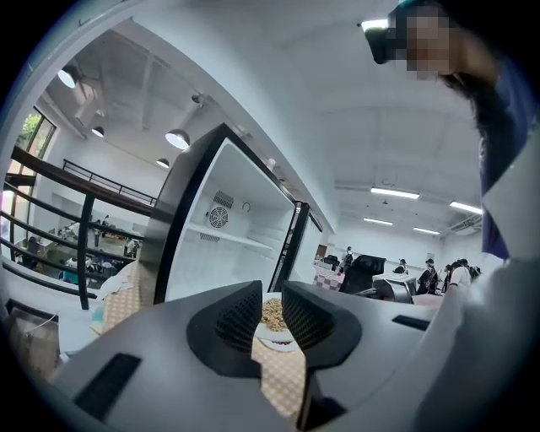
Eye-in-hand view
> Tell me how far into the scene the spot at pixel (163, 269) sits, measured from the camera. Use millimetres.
It's about 175 millimetres away.
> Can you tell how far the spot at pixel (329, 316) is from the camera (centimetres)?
Maybe 5.6 centimetres.
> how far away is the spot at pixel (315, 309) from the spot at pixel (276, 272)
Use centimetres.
It comes to 45.8 centimetres.
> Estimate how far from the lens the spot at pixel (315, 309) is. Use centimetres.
I'd estimate 6.7 centimetres.
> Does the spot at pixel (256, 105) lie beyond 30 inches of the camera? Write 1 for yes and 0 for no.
1
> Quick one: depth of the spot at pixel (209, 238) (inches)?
It's about 18.5 inches away.
